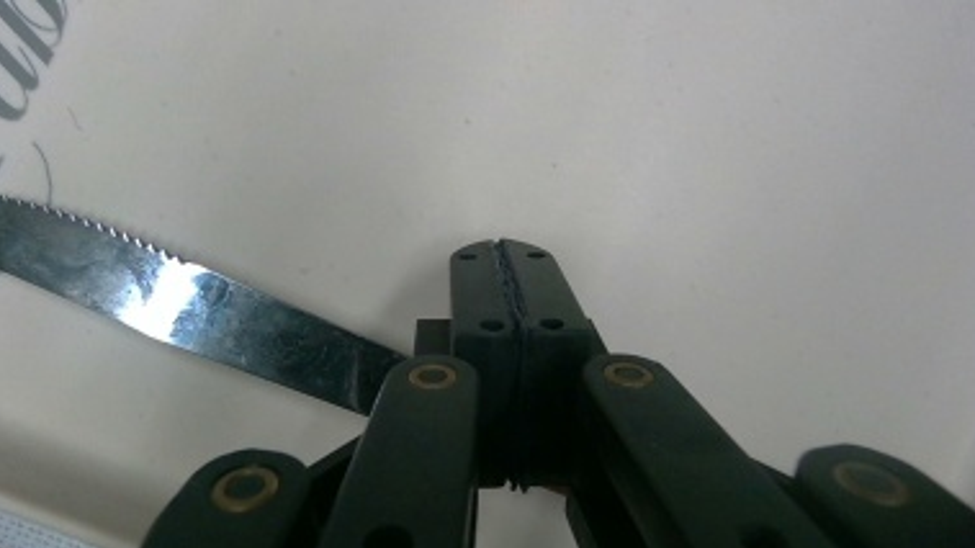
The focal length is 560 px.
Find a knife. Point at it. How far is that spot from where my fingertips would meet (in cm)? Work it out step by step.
Where the fingertips would meet: at (507, 318), depth ≈ 11.2 cm
Knife: at (176, 302), depth ≈ 10.4 cm
Forward = object depth - fingertip depth = 10.4 - 11.2 = -0.8 cm
Right of the fingertips ≈ -6.3 cm
Down from the fingertips ≈ -0.3 cm
Straight-line distance = sqrt(forward^2 + right^2 + down^2) = sqrt((-0.8)^2 + (-6.3)^2 + (-0.3)^2) = 6.4 cm
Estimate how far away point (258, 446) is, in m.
0.11
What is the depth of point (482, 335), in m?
0.08
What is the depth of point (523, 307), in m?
0.08
